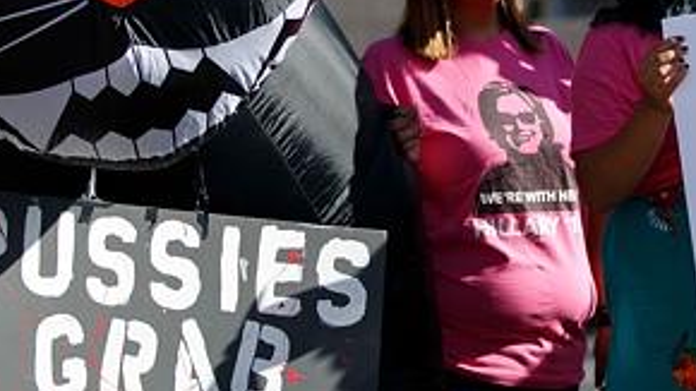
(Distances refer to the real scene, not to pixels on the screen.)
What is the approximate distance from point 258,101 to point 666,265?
0.95m

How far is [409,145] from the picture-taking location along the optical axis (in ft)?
15.4

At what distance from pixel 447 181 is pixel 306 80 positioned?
0.61 m

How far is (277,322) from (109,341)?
29cm

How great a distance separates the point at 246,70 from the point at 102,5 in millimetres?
280

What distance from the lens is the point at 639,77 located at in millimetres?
4640

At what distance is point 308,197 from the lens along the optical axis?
171 inches

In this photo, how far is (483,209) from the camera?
16.1 ft

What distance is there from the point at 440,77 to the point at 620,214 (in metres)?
0.44

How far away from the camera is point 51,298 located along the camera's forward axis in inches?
168

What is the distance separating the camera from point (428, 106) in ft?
16.1

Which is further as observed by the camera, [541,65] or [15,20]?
[541,65]

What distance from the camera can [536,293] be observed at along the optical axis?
4904mm

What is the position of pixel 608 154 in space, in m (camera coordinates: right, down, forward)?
(0.47, -0.07, 4.71)

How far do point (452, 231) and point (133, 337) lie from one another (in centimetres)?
81

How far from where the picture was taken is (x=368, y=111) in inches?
177

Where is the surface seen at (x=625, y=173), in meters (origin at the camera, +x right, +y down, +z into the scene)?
(0.50, -0.04, 4.69)

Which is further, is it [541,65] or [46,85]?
[541,65]

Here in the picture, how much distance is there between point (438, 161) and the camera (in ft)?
16.0

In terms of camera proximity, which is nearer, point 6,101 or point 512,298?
point 6,101

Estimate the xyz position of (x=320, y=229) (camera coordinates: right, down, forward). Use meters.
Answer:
(-0.05, 0.06, 4.33)
